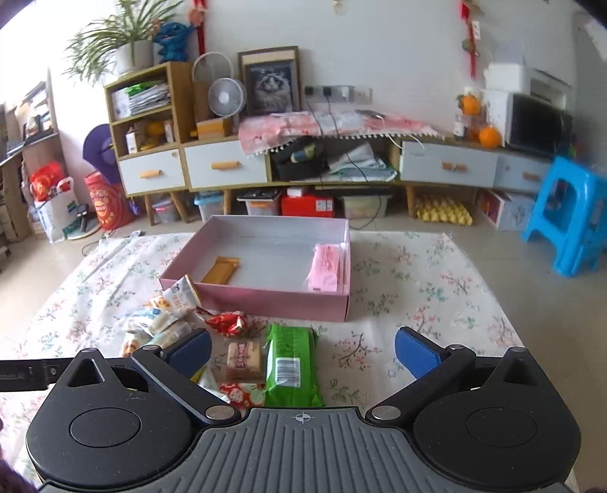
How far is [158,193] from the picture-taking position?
1.205 metres

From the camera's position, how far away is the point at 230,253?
18.63 inches

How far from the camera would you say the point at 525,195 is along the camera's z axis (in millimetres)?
1067

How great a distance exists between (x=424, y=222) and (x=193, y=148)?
1.077 meters

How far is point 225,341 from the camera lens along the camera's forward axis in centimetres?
31.5

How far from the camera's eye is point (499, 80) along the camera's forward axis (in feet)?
2.802

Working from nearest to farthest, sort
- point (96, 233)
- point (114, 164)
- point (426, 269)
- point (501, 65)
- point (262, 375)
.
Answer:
1. point (262, 375)
2. point (426, 269)
3. point (501, 65)
4. point (114, 164)
5. point (96, 233)

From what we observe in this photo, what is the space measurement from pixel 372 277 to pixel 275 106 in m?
1.116

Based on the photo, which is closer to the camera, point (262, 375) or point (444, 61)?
point (262, 375)

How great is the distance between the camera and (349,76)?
110.6cm

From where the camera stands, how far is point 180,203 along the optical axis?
4.156 feet

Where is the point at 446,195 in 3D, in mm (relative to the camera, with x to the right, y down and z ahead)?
(739, -345, 1317)

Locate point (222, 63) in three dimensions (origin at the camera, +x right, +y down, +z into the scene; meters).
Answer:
(-0.384, -0.927, 1.046)

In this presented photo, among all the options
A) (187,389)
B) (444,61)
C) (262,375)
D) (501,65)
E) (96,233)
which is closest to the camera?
(187,389)

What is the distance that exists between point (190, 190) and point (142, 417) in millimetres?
1293

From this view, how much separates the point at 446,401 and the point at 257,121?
4.030 ft

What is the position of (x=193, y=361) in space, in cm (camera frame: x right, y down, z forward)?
(-4.5, 4.0, 10.3)

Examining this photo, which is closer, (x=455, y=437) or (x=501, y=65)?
(x=455, y=437)

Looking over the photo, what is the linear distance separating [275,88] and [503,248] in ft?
4.142

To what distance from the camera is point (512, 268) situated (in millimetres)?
902

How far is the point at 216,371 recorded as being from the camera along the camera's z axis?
0.280m

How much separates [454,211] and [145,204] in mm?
1577

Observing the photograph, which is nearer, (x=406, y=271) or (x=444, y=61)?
(x=406, y=271)
